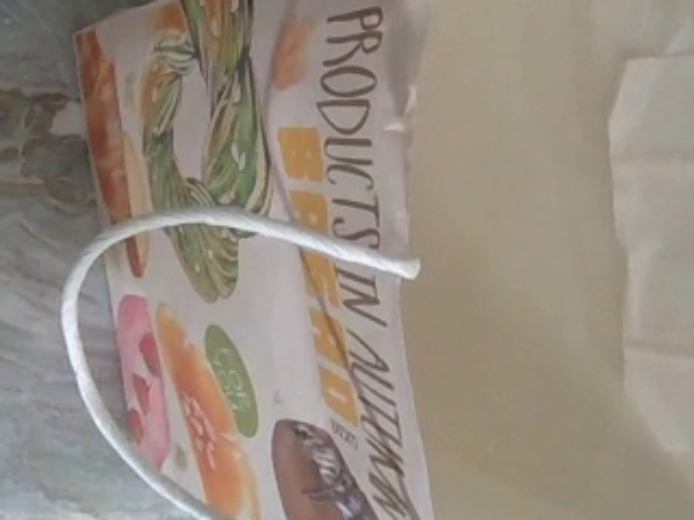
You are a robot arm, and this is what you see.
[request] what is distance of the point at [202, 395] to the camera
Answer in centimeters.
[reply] 31.5 centimeters
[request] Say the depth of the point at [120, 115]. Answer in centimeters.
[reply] 33.5 centimeters
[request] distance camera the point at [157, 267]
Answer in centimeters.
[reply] 32.9 centimeters
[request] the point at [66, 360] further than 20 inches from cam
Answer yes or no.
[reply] no
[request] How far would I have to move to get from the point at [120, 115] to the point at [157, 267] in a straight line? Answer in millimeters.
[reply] 63 millimeters
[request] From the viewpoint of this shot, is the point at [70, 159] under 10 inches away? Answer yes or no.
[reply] no
